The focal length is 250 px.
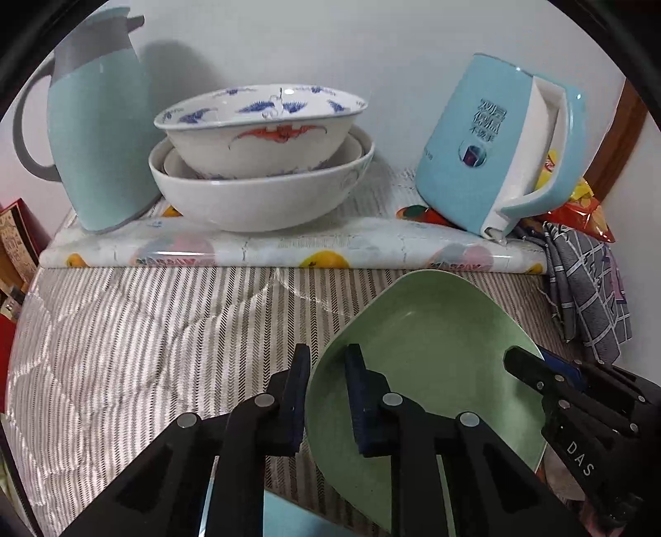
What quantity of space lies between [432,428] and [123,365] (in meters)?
0.197

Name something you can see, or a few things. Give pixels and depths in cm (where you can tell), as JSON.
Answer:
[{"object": "thermos jug", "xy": [95, 136]}, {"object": "green plate", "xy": [429, 355], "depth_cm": 14.9}, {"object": "stacked bowls", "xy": [260, 157], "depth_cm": 13.7}, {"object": "blue kettle", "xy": [491, 144], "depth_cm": 17.1}, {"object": "striped table", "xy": [144, 330], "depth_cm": 15.4}, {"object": "fruit-print cloth", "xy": [288, 247], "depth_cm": 18.5}]

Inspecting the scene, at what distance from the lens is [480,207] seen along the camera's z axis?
0.215 metres

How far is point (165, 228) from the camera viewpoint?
188 mm

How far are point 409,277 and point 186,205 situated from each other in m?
0.151

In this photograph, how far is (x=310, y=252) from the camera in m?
0.186

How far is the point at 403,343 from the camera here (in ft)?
0.487

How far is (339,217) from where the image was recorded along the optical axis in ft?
0.737

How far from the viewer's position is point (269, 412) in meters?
0.074

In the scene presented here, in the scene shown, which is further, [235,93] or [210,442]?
[235,93]

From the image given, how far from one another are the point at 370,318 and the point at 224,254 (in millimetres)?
116

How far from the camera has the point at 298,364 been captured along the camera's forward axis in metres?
0.101

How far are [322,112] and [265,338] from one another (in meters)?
0.223

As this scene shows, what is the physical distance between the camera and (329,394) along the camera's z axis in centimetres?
12.1

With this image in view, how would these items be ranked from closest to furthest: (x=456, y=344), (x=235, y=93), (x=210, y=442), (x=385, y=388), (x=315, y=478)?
(x=210, y=442) < (x=385, y=388) < (x=315, y=478) < (x=456, y=344) < (x=235, y=93)

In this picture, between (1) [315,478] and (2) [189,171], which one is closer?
(1) [315,478]

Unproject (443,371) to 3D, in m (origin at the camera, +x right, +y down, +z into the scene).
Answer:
(0.076, 0.055, 0.146)

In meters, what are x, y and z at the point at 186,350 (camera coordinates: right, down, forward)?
(-0.097, 0.044, 0.152)
